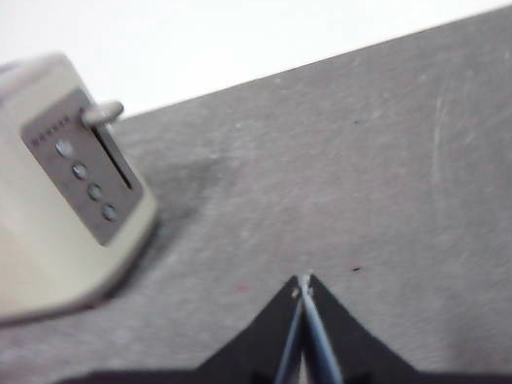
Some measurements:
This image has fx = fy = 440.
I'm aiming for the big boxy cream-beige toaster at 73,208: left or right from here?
Left
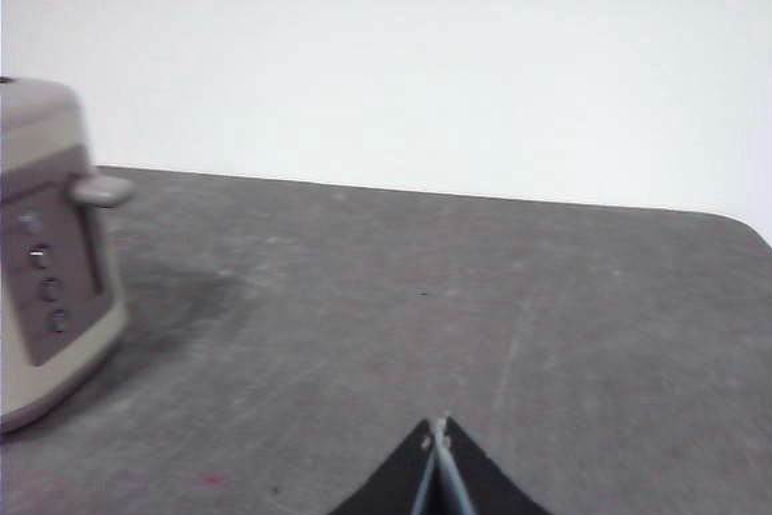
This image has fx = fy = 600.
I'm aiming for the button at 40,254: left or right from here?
Left
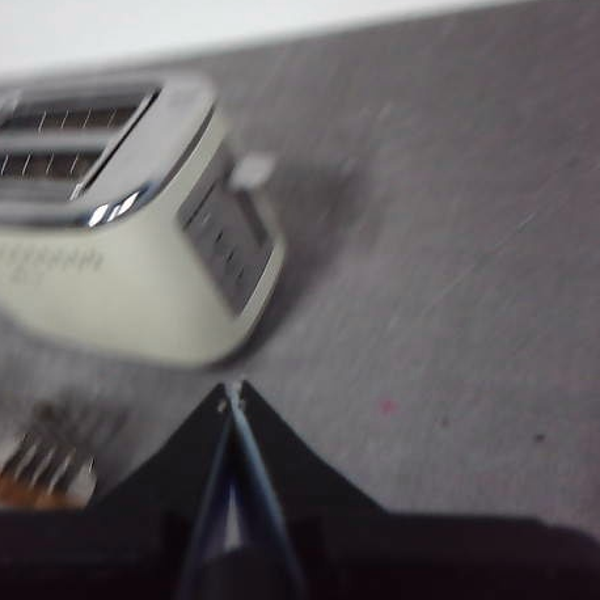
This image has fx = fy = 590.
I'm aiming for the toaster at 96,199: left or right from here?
Left
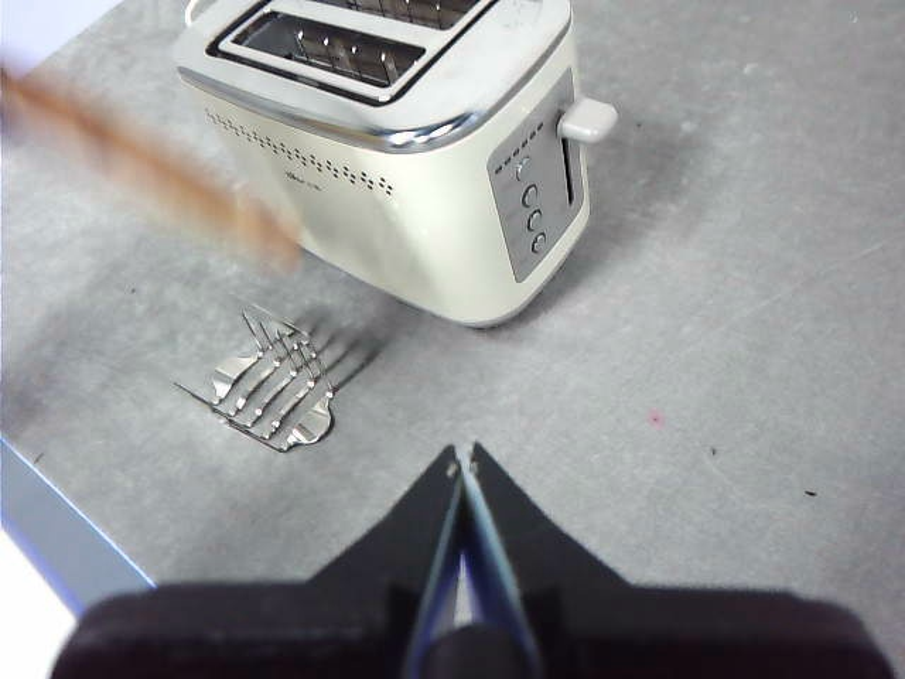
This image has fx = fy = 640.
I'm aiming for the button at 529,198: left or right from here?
Right
